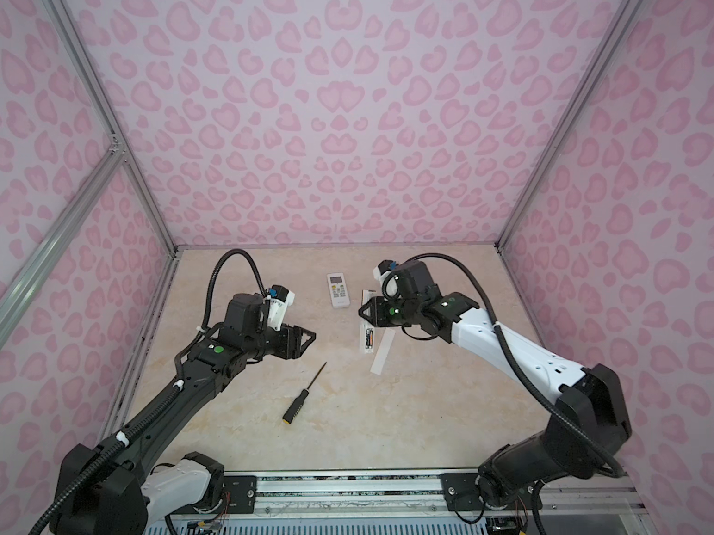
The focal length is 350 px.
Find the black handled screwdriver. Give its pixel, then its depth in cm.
(296, 407), 85.3 cm
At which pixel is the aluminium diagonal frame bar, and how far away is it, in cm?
(81, 200), 77.5 cm
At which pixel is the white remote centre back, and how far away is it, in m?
(338, 286), 1.100 m
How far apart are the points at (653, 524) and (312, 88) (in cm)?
122.8
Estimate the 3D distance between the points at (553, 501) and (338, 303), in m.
0.677
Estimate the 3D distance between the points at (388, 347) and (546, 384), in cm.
52.8
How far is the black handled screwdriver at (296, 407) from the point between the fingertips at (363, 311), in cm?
28.7
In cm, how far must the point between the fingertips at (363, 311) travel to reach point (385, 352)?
19.0
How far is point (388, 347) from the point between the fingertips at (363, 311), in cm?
19.1
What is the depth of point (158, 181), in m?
1.055
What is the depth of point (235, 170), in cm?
103.5
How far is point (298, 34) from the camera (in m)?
0.786
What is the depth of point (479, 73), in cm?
84.7
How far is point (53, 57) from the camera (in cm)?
73.3
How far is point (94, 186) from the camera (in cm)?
81.3
